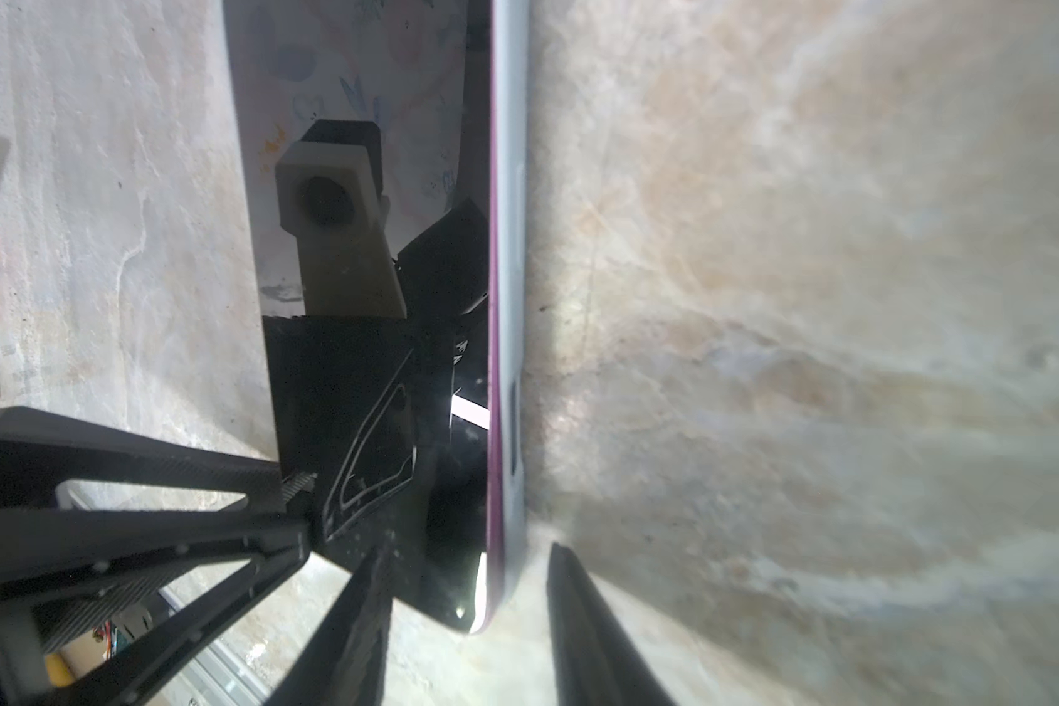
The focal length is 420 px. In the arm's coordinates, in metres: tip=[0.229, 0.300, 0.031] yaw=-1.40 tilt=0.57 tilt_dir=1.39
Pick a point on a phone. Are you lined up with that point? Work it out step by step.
Phone: at (377, 49)
Going straight down, the gripper lands at: (478, 551)
Gap right in the picture ≈ -0.025 m
Gap up in the picture ≈ 0.102 m
Picture right, in the arm's axes = (cos(yaw), sin(yaw)) = (cos(-1.40), sin(-1.40)) = (0.170, -0.985)
Picture up, in the arm's axes = (-sin(yaw), cos(yaw)) = (0.985, 0.170)
Move = gap right × picture right + gap up × picture up = -0.025 × (0.170, -0.985) + 0.102 × (0.985, 0.170) = (0.096, 0.042) m
Target = tip + move = (0.229, 0.300) + (0.096, 0.042) = (0.325, 0.342) m
Length of the move = √(0.096² + 0.042²) = 0.105 m
Lined up (within 0.02 m)? 0.105 ≥ 0.02, so no
